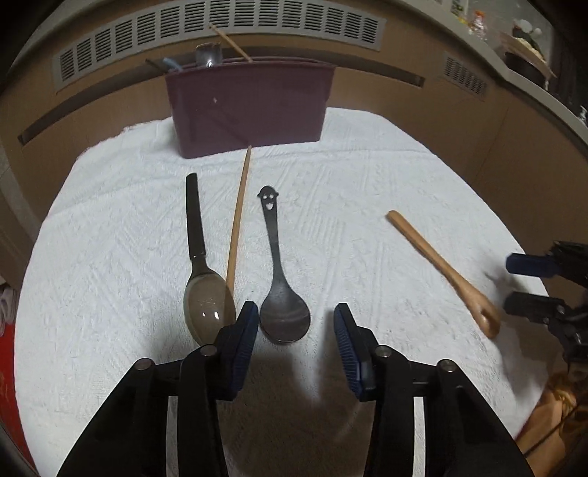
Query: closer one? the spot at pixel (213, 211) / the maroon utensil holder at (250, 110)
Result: The spot at pixel (213, 211).
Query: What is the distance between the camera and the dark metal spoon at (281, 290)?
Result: 0.136 meters.
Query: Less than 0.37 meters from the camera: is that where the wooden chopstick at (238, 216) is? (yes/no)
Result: Yes.
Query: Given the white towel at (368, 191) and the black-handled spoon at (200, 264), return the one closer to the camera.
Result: The black-handled spoon.
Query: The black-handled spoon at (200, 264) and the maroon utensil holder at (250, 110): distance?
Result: 0.171 meters.
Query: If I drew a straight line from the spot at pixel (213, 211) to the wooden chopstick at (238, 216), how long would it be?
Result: 0.022 meters.
